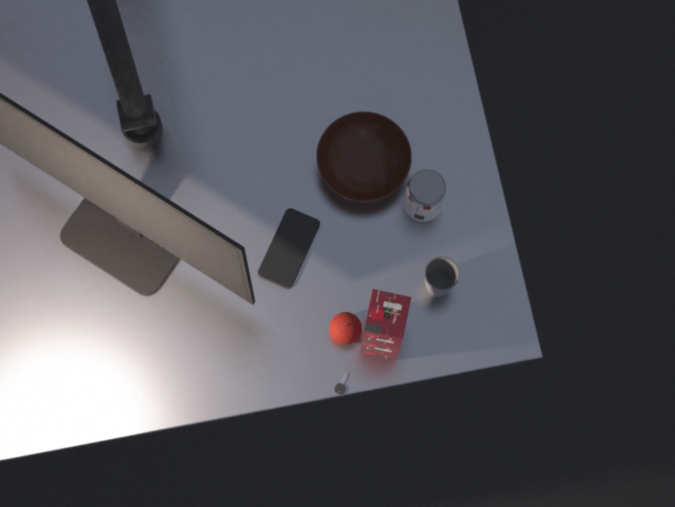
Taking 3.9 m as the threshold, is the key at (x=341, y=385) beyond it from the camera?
no
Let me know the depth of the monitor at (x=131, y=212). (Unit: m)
about 2.3 m
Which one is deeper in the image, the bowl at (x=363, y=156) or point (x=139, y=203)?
the bowl at (x=363, y=156)
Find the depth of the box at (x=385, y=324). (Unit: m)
about 2.3 m
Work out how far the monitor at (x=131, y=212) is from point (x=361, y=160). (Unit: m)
about 0.5 m
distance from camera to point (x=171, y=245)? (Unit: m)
about 2.3 m
